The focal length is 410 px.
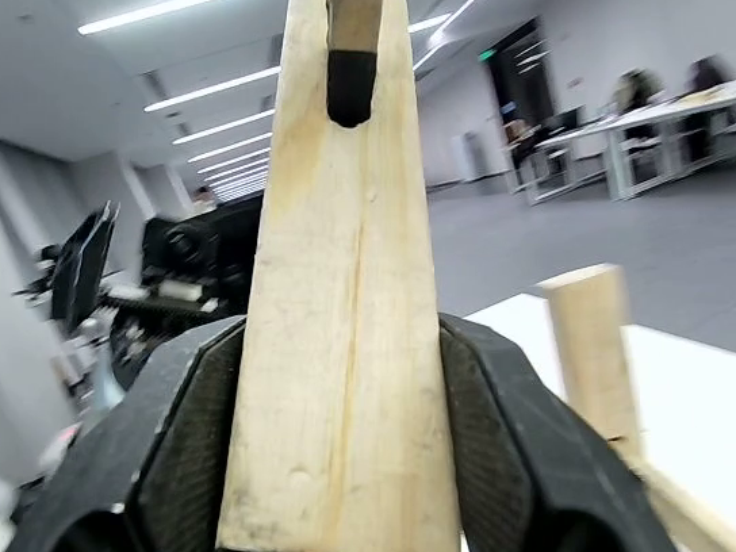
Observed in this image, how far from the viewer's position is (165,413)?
0.06 meters

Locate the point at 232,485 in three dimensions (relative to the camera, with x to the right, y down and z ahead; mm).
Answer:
(-23, 36, 67)

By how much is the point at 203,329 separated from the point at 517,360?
2.39 inches

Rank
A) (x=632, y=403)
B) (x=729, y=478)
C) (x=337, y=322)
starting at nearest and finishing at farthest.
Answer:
(x=337, y=322), (x=632, y=403), (x=729, y=478)

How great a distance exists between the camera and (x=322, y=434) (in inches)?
2.90

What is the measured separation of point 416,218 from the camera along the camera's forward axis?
9.8 centimetres

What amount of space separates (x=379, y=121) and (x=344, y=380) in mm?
65

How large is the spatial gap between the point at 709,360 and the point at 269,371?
57.9 centimetres

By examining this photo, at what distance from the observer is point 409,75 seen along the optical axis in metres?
0.12

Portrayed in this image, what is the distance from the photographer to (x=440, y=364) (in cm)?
8.3

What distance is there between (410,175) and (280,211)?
33mm

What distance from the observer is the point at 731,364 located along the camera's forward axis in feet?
1.53

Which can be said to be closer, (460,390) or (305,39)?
(460,390)

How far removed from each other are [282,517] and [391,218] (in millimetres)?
65

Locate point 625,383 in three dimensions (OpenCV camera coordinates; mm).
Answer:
(146, 62, 240)

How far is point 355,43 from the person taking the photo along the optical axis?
9.9 centimetres

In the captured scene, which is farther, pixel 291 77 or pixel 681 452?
pixel 681 452

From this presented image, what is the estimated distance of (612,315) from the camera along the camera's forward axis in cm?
23.9

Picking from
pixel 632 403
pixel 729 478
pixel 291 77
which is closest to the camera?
pixel 291 77

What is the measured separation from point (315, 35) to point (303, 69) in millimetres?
14

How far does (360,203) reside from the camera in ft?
0.32

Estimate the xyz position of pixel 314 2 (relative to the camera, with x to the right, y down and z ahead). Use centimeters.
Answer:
(-1.6, -8.0, 12.5)

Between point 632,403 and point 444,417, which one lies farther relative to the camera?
point 632,403
